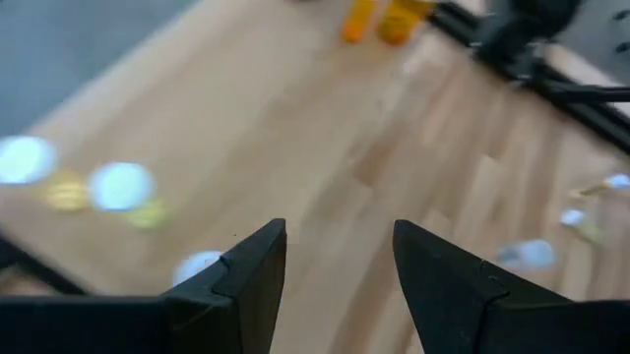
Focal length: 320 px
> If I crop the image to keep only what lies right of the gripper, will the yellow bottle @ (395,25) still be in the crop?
Yes
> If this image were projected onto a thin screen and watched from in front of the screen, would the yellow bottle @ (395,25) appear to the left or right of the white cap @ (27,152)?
Right
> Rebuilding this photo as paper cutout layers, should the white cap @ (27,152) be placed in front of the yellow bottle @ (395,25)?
Yes
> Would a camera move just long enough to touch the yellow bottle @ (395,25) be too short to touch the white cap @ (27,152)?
No
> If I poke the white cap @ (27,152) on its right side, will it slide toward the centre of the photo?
No
